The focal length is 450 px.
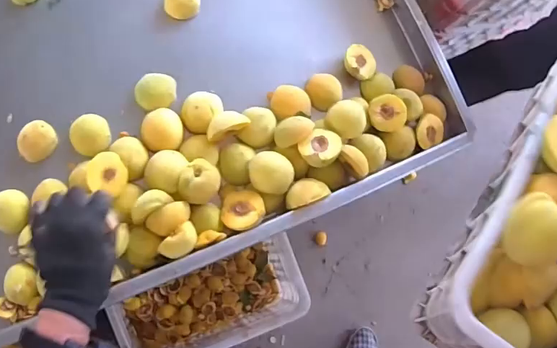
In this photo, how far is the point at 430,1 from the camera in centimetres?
95.1

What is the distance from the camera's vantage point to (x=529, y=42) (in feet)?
2.956

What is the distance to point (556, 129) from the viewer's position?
382mm

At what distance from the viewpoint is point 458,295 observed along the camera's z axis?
346 mm

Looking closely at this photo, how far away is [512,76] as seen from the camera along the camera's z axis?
0.938 metres

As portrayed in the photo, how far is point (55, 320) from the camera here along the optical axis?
35.8cm
